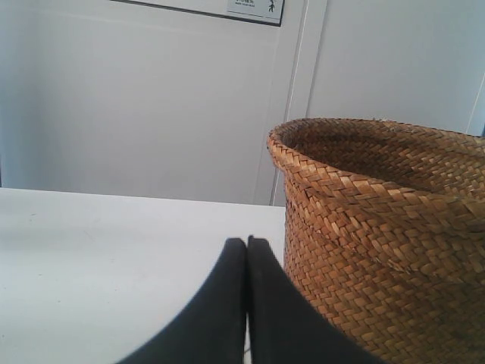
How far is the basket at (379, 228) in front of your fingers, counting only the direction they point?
Ignoring sideways offset, the basket at (379, 228) is ahead of the fingertips along the gripper's pointing direction by 10.9 centimeters.

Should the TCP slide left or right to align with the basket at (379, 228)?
To grasp the basket at (379, 228), the jaws have to slide right.

